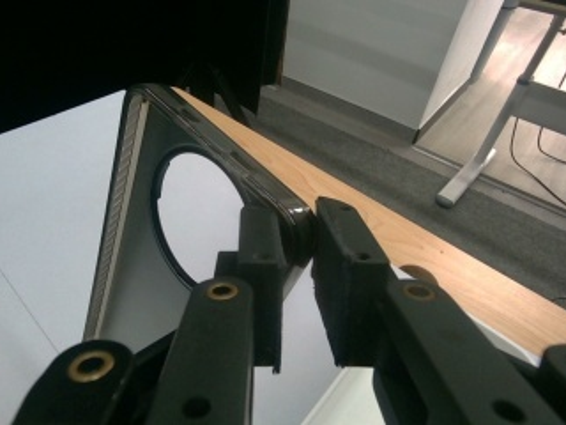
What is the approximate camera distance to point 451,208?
149.9 centimetres

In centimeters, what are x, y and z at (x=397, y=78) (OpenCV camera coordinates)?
(48.2, -56.9, 166.4)

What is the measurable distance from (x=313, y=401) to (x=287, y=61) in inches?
73.49

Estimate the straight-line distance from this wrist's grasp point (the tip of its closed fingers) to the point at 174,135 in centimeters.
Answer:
5.1

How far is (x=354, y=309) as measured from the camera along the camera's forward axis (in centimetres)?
7.7

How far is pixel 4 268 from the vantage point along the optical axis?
36.9cm

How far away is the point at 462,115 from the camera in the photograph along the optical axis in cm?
202.5

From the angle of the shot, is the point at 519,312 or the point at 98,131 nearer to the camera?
the point at 519,312

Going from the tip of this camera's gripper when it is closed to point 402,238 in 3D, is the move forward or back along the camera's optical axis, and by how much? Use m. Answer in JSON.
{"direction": "forward", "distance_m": 0.375}

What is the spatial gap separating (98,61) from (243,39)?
0.512 meters

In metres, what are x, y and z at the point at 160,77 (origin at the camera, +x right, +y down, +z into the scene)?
(-0.483, -0.531, 1.478)

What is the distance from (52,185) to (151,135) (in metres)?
0.406

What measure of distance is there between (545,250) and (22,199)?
1569 millimetres

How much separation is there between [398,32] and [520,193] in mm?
815

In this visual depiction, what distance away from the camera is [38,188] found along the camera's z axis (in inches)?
17.84

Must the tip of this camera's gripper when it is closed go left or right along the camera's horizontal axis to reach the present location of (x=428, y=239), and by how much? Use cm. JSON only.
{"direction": "right", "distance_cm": 17.9}

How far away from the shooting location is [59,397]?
4.8cm

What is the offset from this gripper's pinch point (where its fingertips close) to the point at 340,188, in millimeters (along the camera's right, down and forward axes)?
(78, -40, 434)

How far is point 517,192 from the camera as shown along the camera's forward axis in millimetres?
1614

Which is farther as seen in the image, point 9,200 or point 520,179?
point 520,179

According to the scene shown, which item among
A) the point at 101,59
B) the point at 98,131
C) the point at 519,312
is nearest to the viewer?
the point at 519,312

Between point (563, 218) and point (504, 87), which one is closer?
point (563, 218)

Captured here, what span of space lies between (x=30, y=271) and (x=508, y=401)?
43.0 centimetres

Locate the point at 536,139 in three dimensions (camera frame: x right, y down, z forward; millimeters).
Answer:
(1225, -356, 1928)

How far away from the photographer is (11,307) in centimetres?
34.1

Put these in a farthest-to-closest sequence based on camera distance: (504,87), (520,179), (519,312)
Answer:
(504,87), (520,179), (519,312)

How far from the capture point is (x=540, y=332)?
0.412m
